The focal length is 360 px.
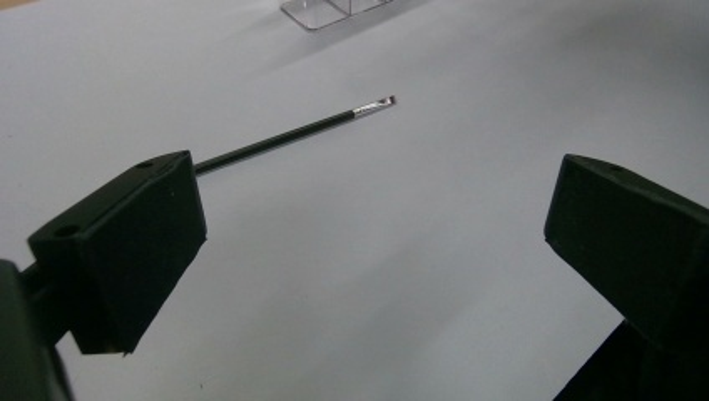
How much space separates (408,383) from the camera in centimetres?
15.4

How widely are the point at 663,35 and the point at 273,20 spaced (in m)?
0.344

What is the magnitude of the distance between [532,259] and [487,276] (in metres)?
0.028

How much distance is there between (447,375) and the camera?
156 millimetres

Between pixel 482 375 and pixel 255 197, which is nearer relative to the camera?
pixel 482 375

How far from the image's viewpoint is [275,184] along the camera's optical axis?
0.216 meters

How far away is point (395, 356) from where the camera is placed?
0.527 feet

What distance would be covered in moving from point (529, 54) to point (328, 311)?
0.266 m

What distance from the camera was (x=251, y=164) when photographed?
0.225 m

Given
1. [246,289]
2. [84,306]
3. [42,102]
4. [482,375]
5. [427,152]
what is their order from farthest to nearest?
[42,102] > [427,152] > [246,289] > [482,375] > [84,306]

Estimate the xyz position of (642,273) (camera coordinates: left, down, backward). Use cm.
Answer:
(-5.2, 1.3, -6.4)

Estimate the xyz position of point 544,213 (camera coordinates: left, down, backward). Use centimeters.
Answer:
(-11.0, 0.8, -20.7)

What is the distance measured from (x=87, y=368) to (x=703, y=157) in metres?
0.364

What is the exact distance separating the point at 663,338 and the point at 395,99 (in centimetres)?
22.4

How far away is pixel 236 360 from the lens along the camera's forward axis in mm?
159

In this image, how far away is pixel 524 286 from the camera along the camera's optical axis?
181 mm

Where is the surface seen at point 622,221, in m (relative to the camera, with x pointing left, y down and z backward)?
(-0.051, 0.004, -0.068)

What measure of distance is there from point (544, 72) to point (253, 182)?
0.239 meters

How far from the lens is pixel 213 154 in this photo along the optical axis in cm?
23.0

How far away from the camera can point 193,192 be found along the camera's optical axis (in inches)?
3.44

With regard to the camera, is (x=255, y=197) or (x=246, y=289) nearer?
(x=246, y=289)

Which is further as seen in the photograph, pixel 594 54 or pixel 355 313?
pixel 594 54

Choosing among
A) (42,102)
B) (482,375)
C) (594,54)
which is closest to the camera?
(482,375)
